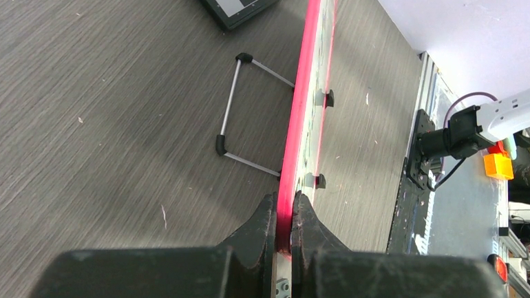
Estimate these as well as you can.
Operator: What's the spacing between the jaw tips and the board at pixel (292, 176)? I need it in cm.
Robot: It's 3.2 cm.
